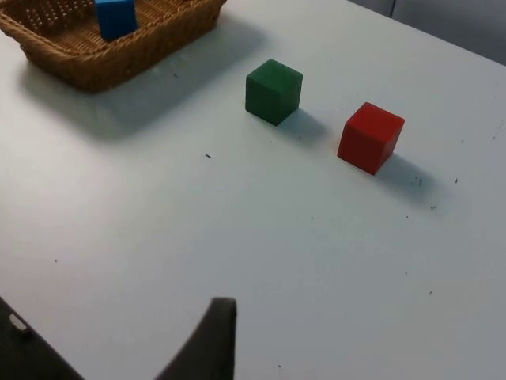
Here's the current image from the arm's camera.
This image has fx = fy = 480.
After spinning the image half a turn, is the basket at (57, 33) on the right-hand side?
yes
Is the x-value of the green cube at (274, 85) larger than that of the blue cube at (115, 13) in the image?
yes
With zero at the image's left edge, would a horizontal ruler reading at the green cube at (274, 85) exceed one at the blue cube at (115, 13)?
yes
